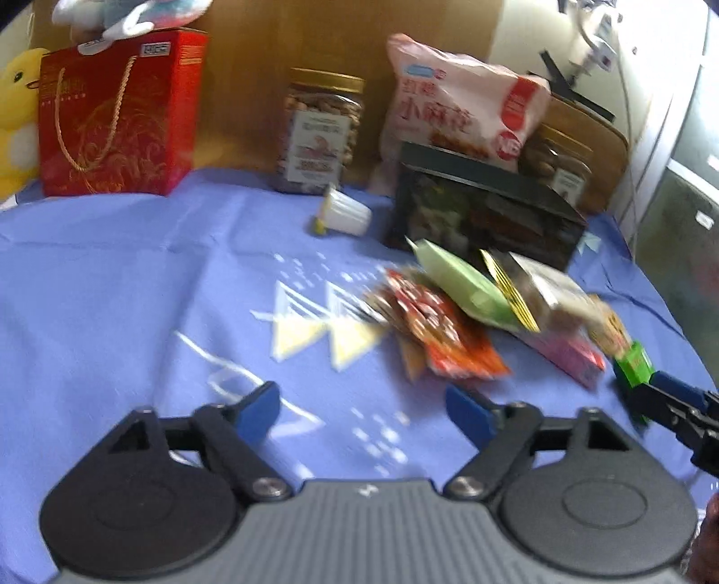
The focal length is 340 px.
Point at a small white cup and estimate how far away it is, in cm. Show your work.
Pixel: (344, 211)
Endpoints: (319, 207), (368, 227)
Size in the image = √((368 - 319)² + (227 - 207)²) = 53 px
Real size ≈ 5.1 cm
Distance = focal length × real size / size in the image = 340 × 5.1 / 53 = 32.7 cm
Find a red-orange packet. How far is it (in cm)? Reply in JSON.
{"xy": [445, 333], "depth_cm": 20.4}
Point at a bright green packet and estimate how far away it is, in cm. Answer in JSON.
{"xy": [634, 364], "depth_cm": 22.3}
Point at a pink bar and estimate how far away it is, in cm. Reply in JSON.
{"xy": [566, 355], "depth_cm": 22.6}
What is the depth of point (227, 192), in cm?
33.8
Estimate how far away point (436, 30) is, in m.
0.336
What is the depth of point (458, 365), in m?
0.187
